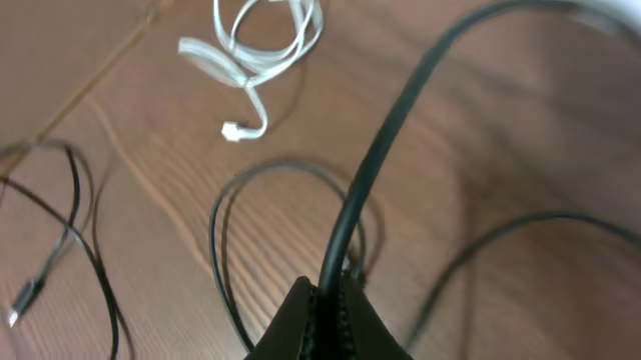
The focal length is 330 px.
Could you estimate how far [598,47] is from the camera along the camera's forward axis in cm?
24.5

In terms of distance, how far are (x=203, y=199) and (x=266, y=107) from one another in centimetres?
10.3

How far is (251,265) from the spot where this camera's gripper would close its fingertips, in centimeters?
18.4

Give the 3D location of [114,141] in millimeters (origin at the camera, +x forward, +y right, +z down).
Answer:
(345, -222, -42)

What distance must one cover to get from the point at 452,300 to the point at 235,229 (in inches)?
6.99

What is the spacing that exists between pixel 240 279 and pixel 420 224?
0.149 m

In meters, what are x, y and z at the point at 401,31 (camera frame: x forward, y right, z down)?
(0.294, 0.071, -0.135)

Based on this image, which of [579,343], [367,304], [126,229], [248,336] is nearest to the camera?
[367,304]

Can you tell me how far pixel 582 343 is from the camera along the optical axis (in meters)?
0.197

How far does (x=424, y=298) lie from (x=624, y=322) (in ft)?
0.381

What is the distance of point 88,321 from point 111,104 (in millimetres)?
226

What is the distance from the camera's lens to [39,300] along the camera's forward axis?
311 mm

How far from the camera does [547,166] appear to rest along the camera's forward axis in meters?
0.231

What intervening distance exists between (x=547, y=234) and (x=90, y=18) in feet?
1.809

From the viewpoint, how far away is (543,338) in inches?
7.99

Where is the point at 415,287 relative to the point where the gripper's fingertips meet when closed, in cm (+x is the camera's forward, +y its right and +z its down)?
(13.5, 6.6, 4.2)

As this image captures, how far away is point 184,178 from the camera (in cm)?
30.8

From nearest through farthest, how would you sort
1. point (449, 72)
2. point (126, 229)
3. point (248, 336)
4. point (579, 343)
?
point (579, 343) < point (248, 336) < point (449, 72) < point (126, 229)

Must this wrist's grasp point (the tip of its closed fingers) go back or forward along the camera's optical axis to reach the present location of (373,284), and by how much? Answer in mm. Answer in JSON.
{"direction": "forward", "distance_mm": 143}

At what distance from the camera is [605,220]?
8.36 inches

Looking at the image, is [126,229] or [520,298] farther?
[126,229]

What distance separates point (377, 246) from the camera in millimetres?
245

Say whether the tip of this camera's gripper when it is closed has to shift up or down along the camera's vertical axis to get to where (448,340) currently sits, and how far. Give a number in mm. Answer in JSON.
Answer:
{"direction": "down", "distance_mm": 74}

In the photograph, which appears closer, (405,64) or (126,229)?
(405,64)

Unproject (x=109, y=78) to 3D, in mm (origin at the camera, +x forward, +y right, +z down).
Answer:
(375, -248, -119)

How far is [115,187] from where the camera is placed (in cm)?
32.7

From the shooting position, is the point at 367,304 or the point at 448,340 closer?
the point at 367,304
